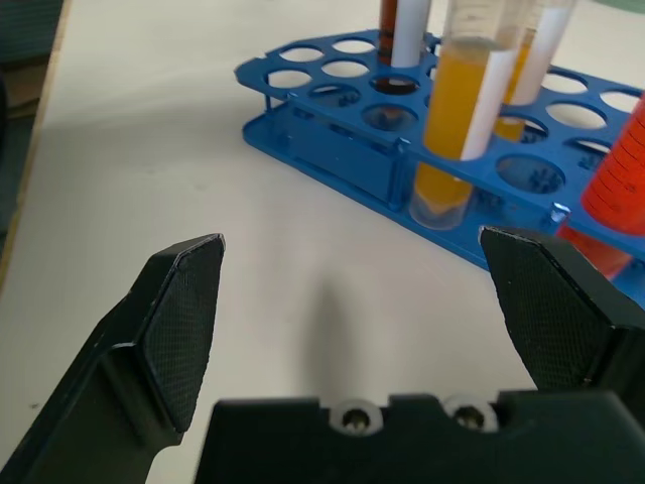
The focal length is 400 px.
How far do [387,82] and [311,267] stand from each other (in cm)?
12.2

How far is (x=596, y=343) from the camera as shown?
63mm

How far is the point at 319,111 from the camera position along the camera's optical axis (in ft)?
0.626

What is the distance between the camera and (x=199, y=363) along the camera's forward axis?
82 mm

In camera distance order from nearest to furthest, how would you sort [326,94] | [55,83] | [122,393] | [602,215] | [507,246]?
[122,393] < [507,246] < [602,215] < [326,94] < [55,83]

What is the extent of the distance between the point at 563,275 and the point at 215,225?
0.161 m

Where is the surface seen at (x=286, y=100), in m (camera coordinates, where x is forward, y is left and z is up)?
(0.201, 0.016, 0.072)

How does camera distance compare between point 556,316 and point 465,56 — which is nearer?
point 556,316

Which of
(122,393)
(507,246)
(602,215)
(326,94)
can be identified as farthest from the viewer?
(326,94)

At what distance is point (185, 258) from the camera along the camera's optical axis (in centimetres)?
8.0

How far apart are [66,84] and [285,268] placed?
266mm

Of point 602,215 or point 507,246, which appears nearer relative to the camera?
point 507,246

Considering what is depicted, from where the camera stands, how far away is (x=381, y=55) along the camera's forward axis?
23.3cm

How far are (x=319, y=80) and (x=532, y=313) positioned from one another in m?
0.176

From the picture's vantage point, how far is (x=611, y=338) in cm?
6.1

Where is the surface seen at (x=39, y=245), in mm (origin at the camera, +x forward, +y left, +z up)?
(194, 137, -2)

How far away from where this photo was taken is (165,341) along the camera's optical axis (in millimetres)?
68

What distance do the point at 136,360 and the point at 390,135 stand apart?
0.148 m

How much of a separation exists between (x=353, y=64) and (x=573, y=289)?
9.96 inches

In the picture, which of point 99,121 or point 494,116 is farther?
point 99,121

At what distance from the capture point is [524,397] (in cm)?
5.1

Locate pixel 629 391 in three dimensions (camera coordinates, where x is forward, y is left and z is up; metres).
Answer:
(0.062, -0.049, -0.024)

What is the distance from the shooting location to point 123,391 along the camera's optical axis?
61 mm
